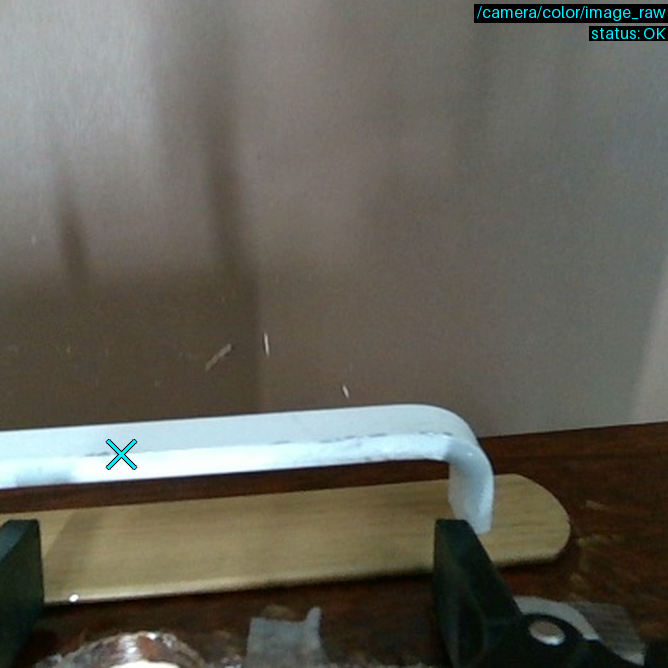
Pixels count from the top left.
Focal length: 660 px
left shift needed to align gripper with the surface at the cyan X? yes
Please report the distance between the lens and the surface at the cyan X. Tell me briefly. Somewhere near 14.9 centimetres.
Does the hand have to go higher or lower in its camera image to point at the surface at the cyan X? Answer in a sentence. It's up.
